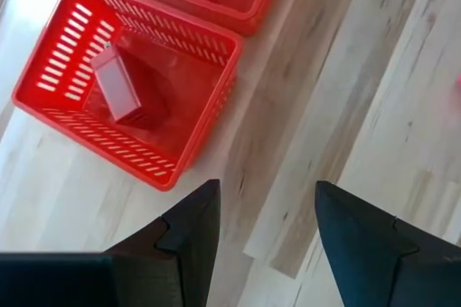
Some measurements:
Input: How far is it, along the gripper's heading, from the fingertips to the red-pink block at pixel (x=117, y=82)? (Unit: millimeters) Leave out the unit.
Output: 122
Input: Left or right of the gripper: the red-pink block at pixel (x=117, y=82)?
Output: left
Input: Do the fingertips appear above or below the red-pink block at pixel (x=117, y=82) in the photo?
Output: below
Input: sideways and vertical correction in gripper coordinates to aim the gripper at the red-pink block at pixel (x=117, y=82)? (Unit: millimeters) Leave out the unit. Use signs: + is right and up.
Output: [-100, 27]
